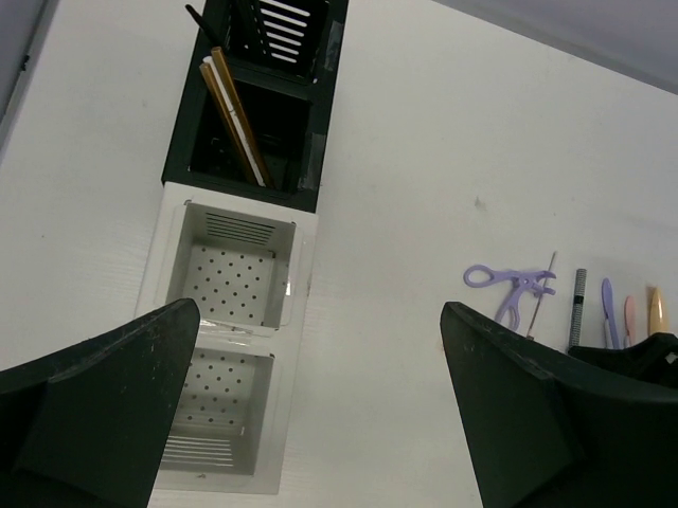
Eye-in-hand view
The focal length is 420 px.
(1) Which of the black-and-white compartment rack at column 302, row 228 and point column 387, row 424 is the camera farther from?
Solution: Point column 387, row 424.
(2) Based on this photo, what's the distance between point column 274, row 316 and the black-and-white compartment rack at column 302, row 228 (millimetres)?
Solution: 69 millimetres.
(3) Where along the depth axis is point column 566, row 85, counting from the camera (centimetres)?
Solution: 56 centimetres.
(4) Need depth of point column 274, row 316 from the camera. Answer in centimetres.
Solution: 30 centimetres.
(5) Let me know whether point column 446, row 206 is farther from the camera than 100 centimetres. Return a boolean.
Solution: False
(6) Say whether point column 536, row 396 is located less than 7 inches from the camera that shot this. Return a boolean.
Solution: True
